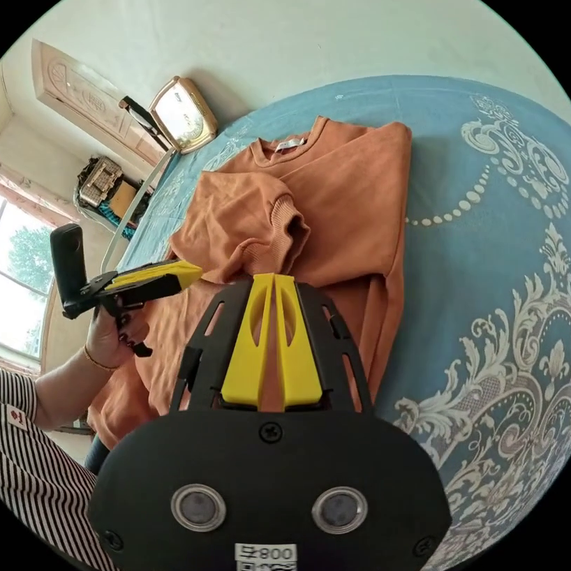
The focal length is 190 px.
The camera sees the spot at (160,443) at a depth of 0.037 m.
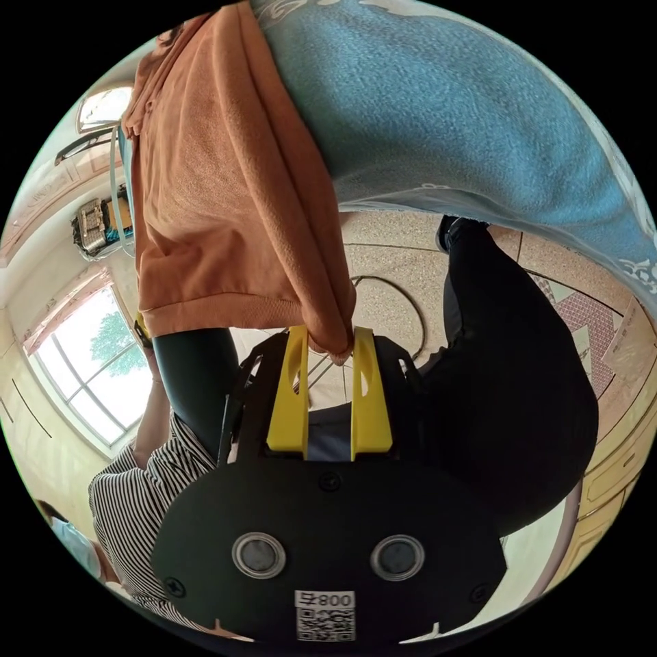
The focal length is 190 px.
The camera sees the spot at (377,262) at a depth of 0.847 m.
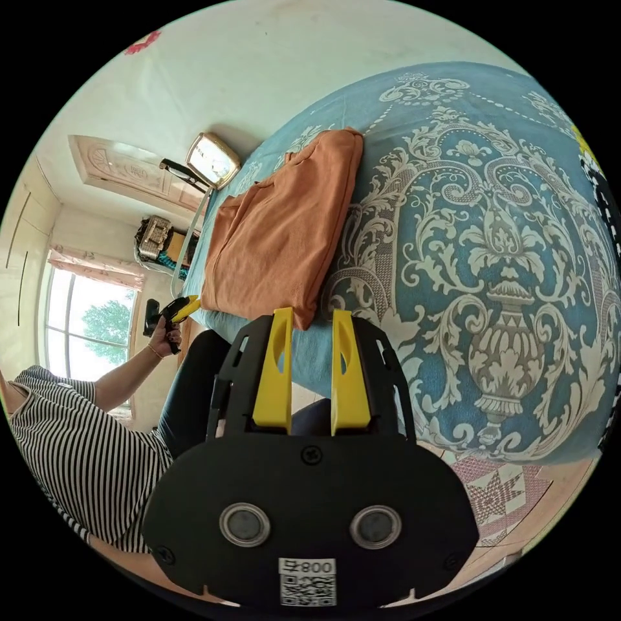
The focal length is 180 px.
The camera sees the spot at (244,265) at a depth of 0.372 m.
